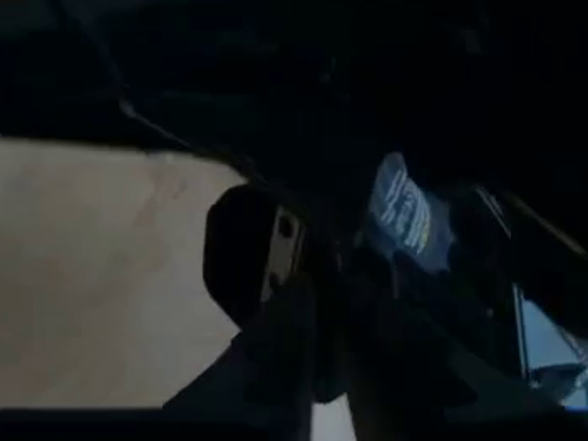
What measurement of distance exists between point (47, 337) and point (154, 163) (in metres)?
0.08

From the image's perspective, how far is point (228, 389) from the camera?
0.199 ft

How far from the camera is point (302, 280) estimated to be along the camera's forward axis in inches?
3.98

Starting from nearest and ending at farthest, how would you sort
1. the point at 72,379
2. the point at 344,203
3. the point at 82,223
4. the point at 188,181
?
1. the point at 344,203
2. the point at 72,379
3. the point at 82,223
4. the point at 188,181

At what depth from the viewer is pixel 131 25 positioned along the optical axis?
3.21 inches

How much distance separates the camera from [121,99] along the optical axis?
8.9 centimetres

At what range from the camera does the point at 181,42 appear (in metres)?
0.09

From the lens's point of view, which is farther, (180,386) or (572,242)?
(180,386)

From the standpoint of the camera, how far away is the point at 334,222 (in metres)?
0.13

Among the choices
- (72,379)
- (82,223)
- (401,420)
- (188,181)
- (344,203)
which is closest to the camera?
(401,420)

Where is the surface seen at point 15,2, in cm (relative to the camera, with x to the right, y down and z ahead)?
(-4.0, -3.1, 7.5)

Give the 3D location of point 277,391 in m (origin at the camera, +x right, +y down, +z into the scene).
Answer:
(-0.002, 0.019, 0.061)

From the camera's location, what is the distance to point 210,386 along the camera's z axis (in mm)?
62

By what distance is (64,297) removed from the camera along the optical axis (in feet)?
0.55

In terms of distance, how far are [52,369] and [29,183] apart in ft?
0.19

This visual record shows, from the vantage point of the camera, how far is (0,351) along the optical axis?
147 mm

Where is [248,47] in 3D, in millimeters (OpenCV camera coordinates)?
(-8, -30, 93)

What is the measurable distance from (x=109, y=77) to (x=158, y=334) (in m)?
0.12

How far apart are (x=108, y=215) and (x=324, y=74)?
11.5 cm

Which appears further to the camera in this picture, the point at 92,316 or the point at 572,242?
the point at 92,316

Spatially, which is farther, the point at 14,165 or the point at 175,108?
the point at 14,165

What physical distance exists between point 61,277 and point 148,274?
0.111 ft

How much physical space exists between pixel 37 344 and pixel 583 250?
14.1 centimetres
